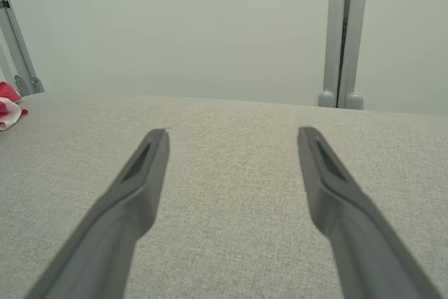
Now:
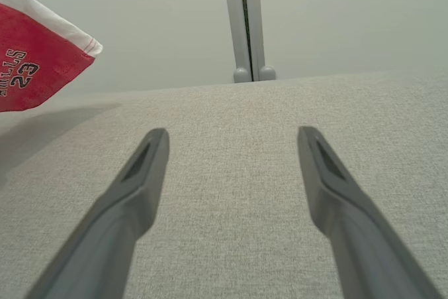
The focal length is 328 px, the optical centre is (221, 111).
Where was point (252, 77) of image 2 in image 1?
[337, 101]
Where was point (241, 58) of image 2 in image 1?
[330, 81]
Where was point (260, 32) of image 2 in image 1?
[355, 59]
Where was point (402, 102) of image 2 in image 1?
out of view
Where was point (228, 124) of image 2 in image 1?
[341, 151]
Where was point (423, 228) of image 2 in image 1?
out of view
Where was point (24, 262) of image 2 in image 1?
[151, 250]
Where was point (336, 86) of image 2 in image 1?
out of view
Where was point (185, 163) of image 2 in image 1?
[301, 184]
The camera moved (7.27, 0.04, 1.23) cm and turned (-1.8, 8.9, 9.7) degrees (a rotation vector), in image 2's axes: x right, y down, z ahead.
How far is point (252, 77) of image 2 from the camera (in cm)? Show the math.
Same point in image 1: (337, 101)
Lens distortion: small
With the camera's turn undone = (337, 101) rotated by (1.8, -8.9, -9.7) degrees = (279, 77)
Disparity in x = 279 - 252 = 27 px
Pixels from centre = 279 - 221 = 58 px
Depth = (focal length * move right - pixels from centre * move ahead) / disparity = (328 * 7.27 - 58 * 1.23) / 27 = (2384.56 - 71.34) / 27 = 2313.22 / 27 = 85.7 cm
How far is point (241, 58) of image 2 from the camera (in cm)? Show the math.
Same point in image 1: (330, 81)
Lens distortion: small
With the camera's turn undone = (330, 81) rotated by (1.8, -8.9, -9.7) degrees = (269, 59)
Disparity in x = 269 - 241 = 28 px
Pixels from centre = 269 - 221 = 48 px
Depth = (focal length * move right - pixels from centre * move ahead) / disparity = (328 * 7.27 - 48 * 1.23) / 28 = (2384.56 - 59.04) / 28 = 2325.52 / 28 = 83.1 cm
